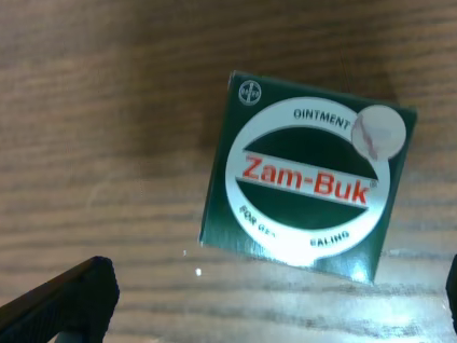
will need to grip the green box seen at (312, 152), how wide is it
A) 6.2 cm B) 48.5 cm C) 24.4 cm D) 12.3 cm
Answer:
A)
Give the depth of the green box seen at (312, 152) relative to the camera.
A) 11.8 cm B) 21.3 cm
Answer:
A)
